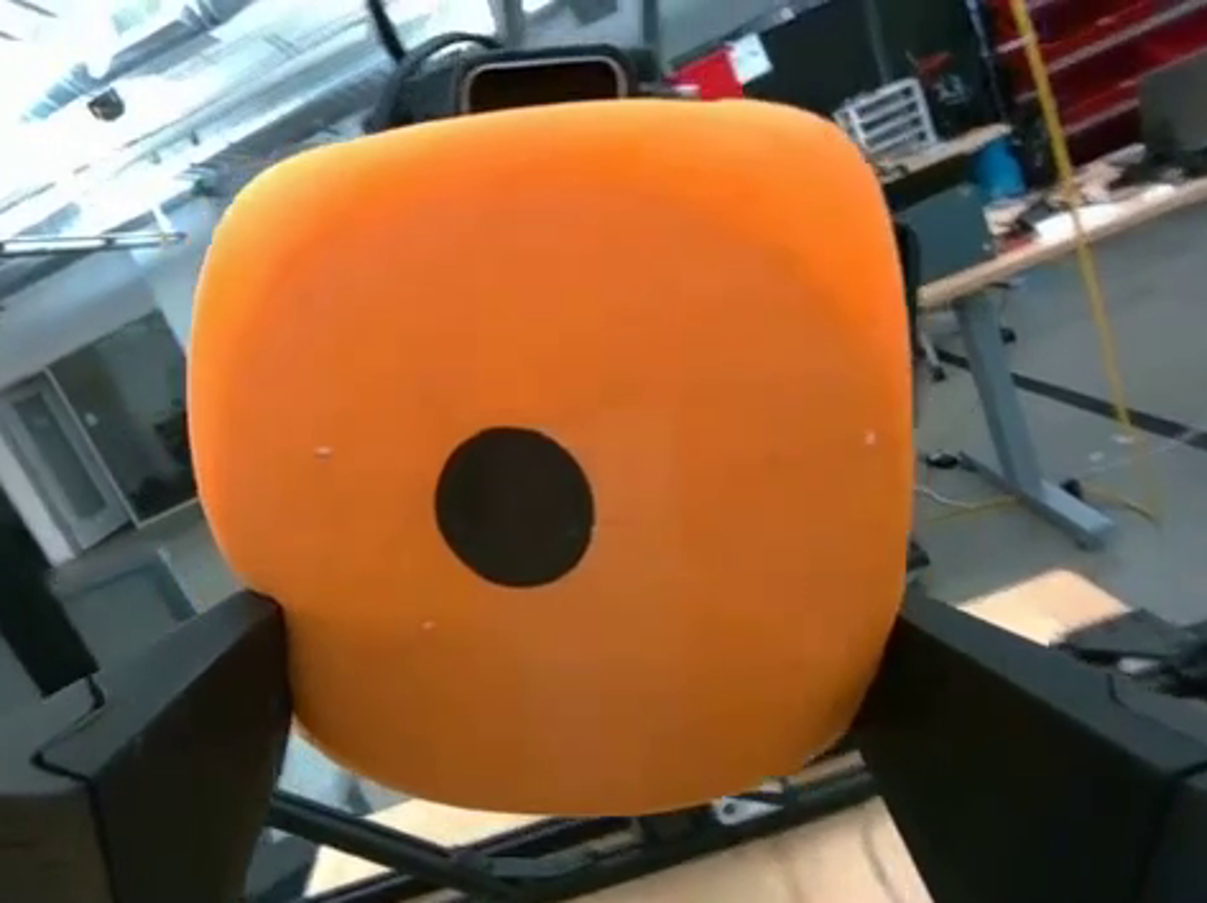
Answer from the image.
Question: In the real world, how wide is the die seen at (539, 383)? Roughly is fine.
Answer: Around 0.07 metres.

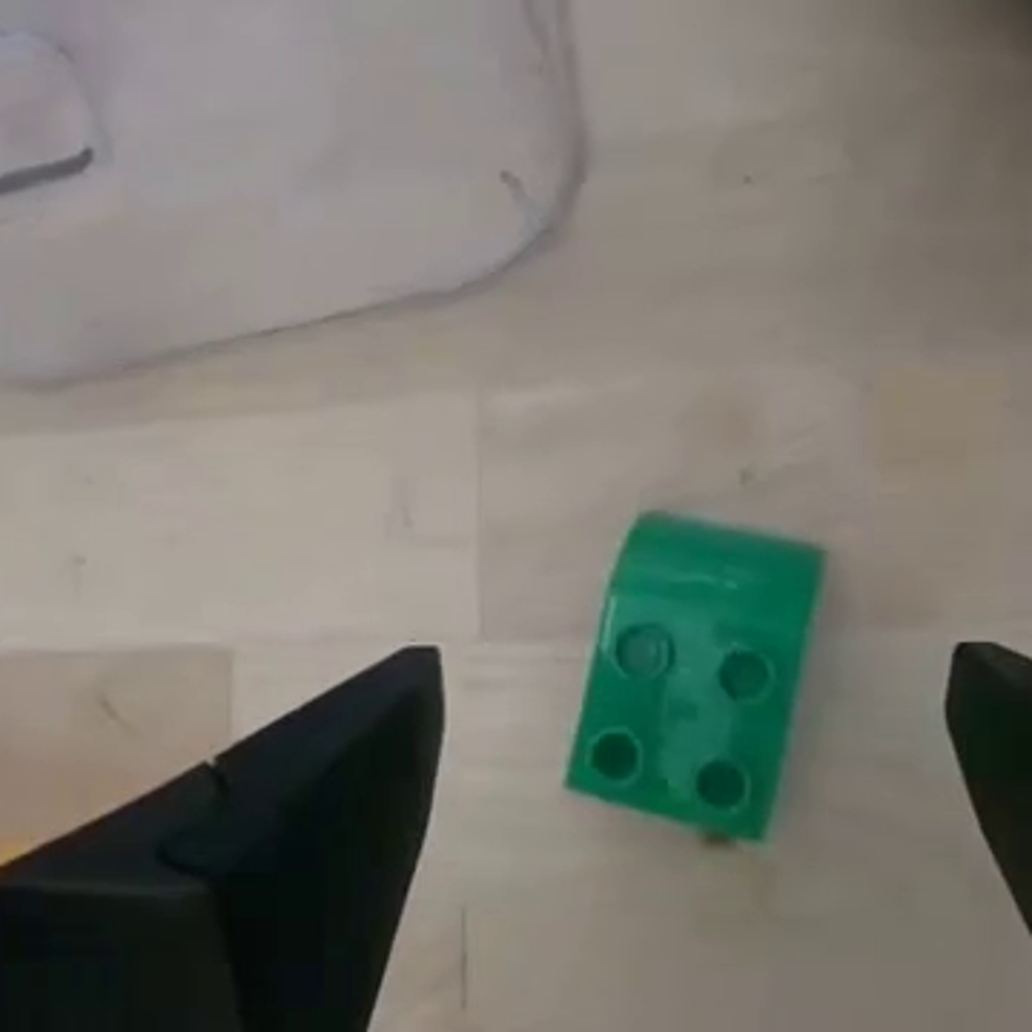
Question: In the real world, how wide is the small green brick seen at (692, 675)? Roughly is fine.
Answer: Around 0.03 metres.

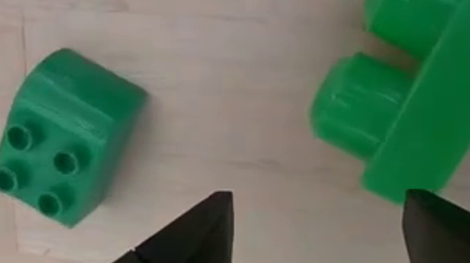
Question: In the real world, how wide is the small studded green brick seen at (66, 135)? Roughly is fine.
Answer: Around 0.04 metres.

